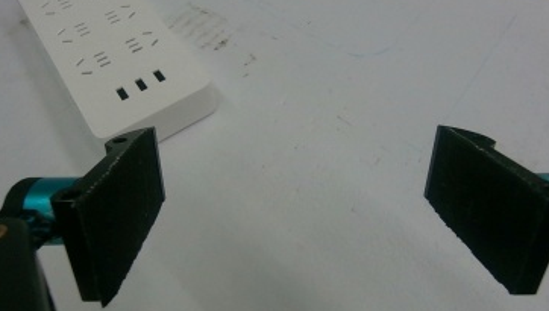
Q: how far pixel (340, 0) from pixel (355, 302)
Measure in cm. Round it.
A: 28 cm
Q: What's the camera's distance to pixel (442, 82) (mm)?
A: 273 mm
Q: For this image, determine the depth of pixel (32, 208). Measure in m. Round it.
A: 0.07 m
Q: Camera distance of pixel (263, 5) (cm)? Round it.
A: 33 cm
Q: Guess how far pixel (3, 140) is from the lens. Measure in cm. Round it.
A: 24 cm
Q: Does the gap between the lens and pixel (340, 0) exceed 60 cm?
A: No
